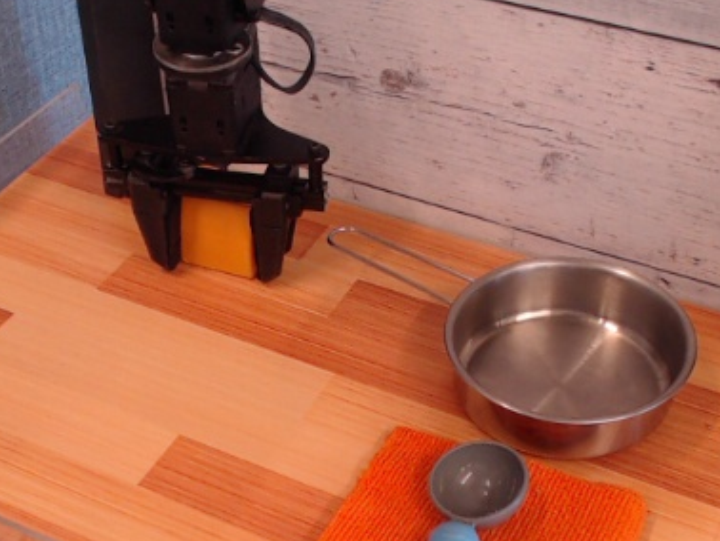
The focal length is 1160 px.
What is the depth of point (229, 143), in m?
0.492
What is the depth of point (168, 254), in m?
0.544
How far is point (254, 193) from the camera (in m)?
0.515
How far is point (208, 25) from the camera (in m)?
0.455
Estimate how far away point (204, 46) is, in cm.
46.2
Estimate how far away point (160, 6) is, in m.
0.454
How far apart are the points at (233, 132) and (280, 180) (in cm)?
3.1
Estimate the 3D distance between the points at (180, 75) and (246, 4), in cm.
3.8
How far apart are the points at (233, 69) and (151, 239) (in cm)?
10.0
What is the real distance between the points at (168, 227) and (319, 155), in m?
0.085
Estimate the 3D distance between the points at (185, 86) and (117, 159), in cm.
6.0
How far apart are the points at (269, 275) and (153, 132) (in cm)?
8.2
